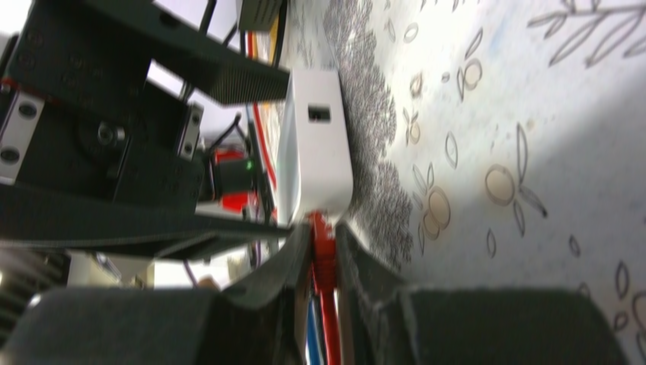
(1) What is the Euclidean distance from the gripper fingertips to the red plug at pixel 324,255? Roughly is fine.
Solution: 2 cm
